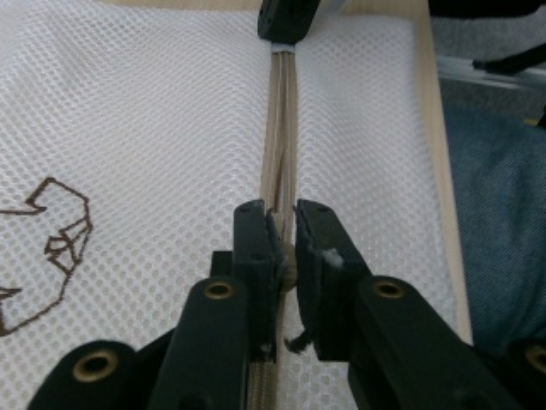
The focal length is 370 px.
- Q: distance between the surface at (504, 161) and the surface at (185, 246)? Give it in inches. A rough figure will do. Reply in plain English.
- The surface at (185, 246) lies at a distance from the surface at (504, 161) of about 8 inches.
- Please tell me the depth of the surface at (350, 325) as seen from the camera. Give it in inches. A rough figure will do. Reply in plain English.
- The camera sees the surface at (350, 325) at a depth of 3 inches.
- I'm trying to tell which is farther from the camera, the surface at (495, 103) or the surface at (33, 105). Reply in plain English.
- As for the surface at (495, 103) and the surface at (33, 105), the farther away is the surface at (495, 103).
